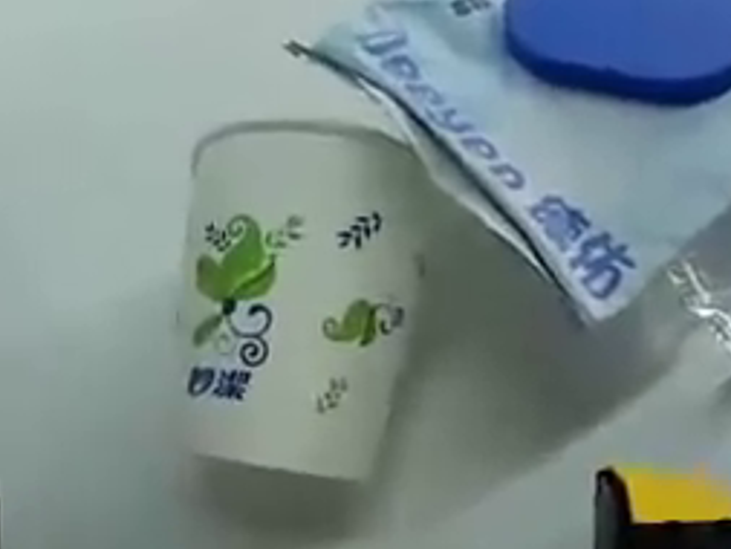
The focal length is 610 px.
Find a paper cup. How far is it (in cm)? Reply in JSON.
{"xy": [307, 221], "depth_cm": 13.6}
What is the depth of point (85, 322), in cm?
20.4
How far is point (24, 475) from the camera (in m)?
0.18
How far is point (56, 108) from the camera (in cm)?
25.8
